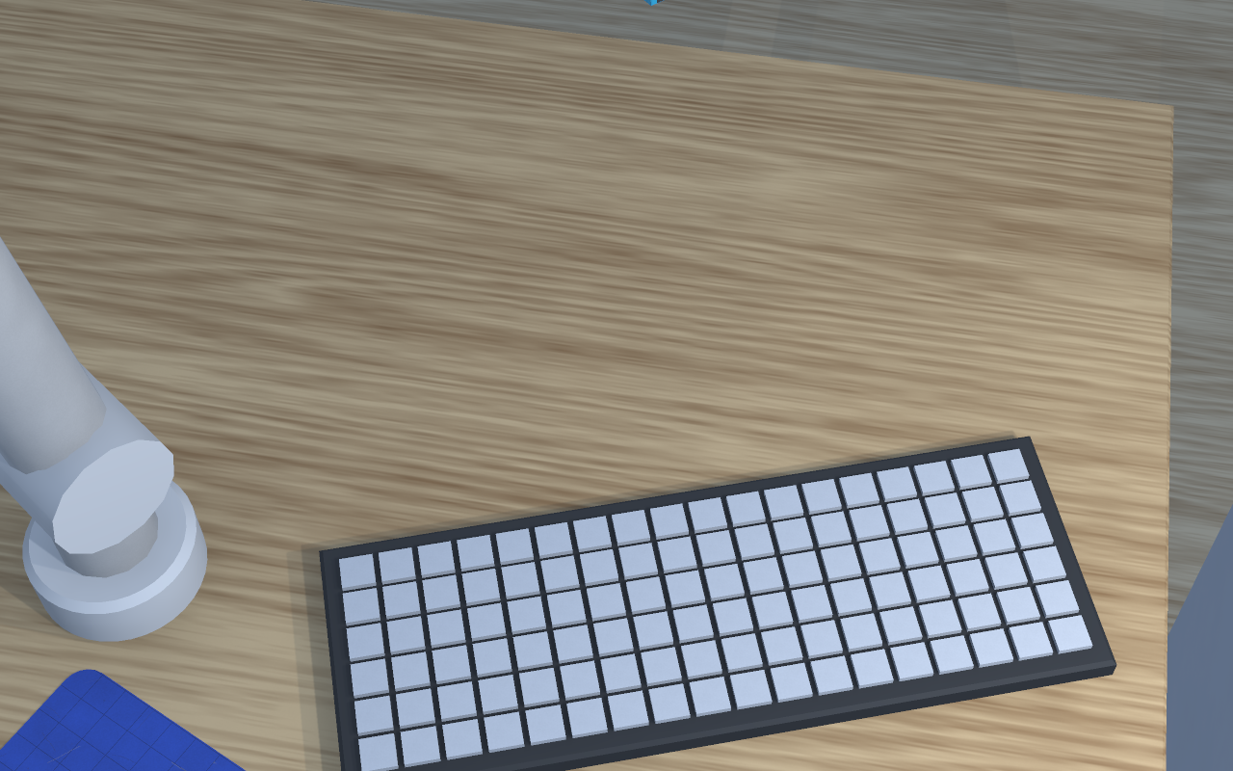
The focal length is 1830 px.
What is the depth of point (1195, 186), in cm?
208.9
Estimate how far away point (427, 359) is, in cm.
96.9
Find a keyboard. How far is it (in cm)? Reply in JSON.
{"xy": [707, 616], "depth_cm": 85.9}
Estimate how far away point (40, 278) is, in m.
1.005
